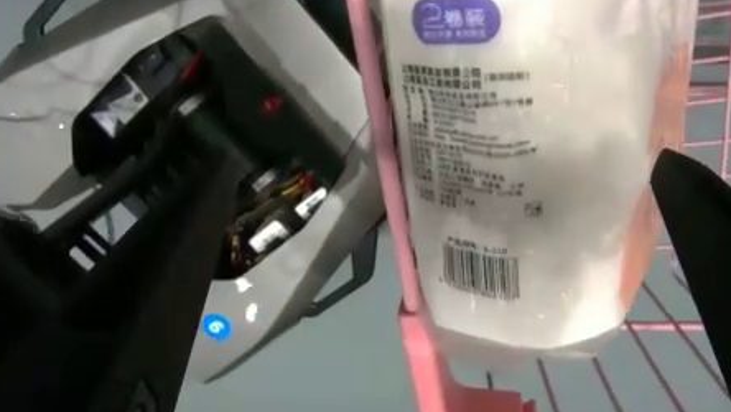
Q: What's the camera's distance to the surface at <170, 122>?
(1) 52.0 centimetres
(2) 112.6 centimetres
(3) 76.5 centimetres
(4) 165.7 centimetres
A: 3
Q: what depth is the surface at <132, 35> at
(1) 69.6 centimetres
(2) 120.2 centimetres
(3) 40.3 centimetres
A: 1
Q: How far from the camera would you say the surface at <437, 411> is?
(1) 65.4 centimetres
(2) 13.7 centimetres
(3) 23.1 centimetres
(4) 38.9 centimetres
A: 3
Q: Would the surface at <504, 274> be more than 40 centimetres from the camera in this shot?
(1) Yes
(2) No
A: 2
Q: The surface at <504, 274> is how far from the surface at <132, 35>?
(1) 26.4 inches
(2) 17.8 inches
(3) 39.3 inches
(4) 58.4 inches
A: 1
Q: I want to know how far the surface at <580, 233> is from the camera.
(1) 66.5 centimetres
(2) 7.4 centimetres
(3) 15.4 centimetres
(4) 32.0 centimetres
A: 3
